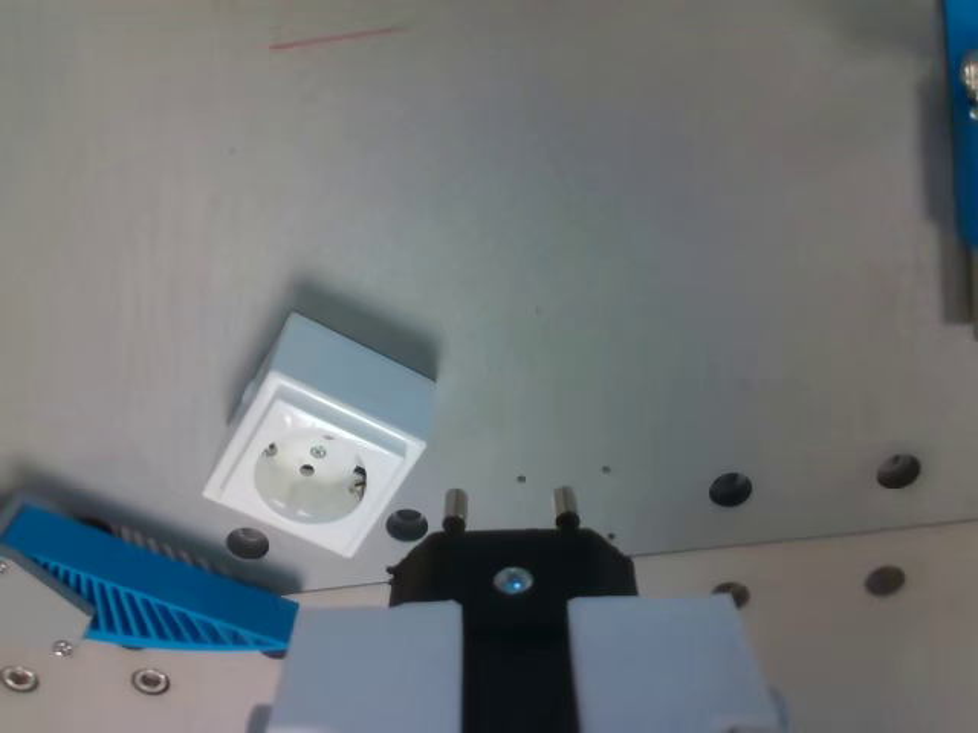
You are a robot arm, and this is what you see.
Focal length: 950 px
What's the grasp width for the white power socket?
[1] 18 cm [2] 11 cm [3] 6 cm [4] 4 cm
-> 3
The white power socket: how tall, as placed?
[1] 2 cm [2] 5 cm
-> 2
